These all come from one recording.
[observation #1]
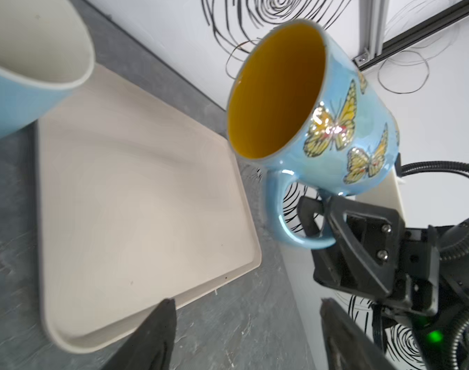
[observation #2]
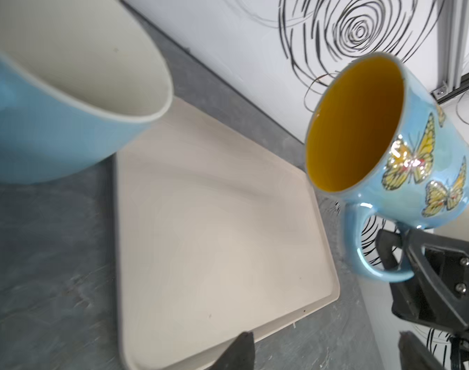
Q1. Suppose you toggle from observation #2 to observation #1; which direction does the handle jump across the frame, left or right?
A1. left

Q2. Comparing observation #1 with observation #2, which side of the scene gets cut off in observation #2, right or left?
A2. right

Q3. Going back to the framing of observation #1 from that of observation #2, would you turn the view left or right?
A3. right

